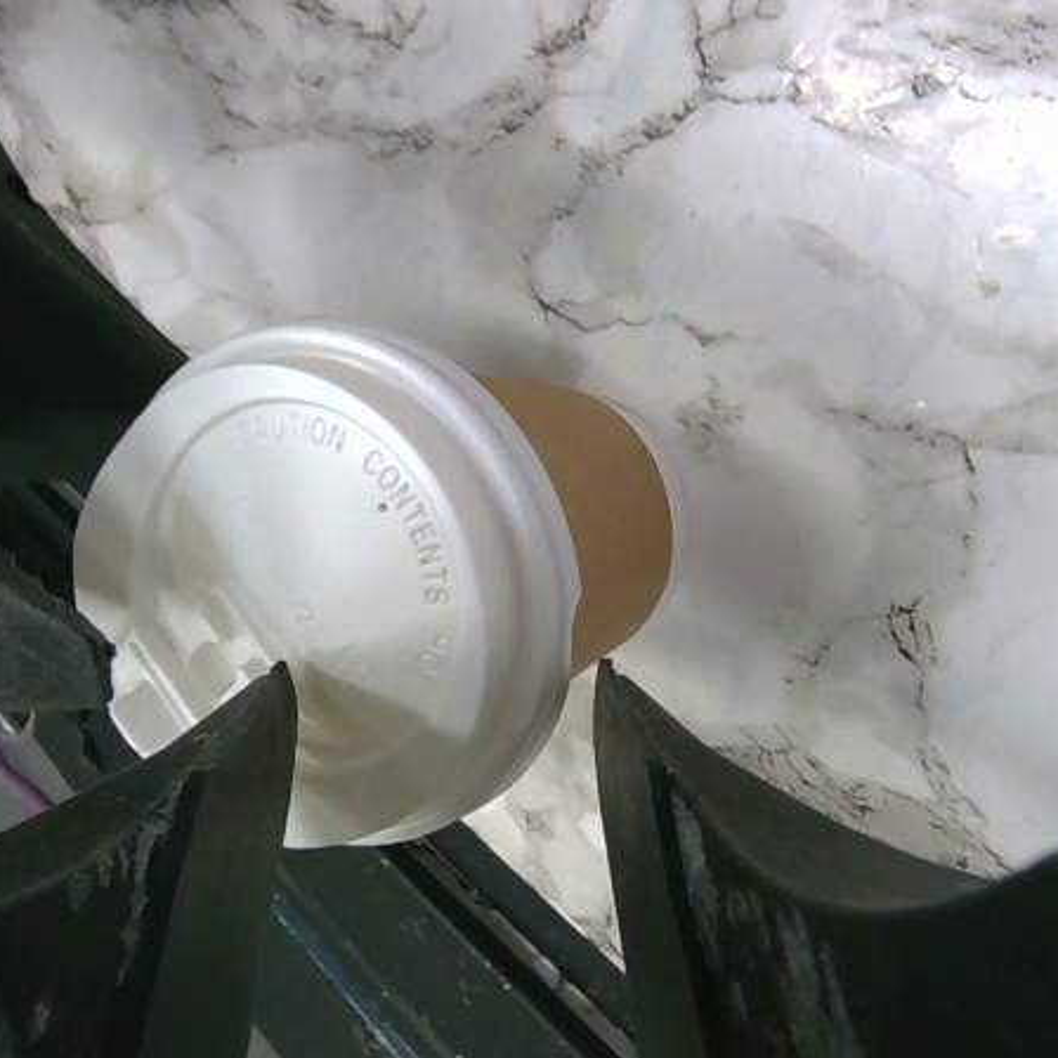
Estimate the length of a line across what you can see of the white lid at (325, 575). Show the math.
Real span ≈ 8.8 cm
Edge pixels: (117, 448), (556, 717)
Span in pixels = √((556 − 117)² + (717 − 448)²) = 515 px
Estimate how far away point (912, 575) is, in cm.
18.3
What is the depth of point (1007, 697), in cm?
17.5
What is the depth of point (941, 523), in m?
0.178
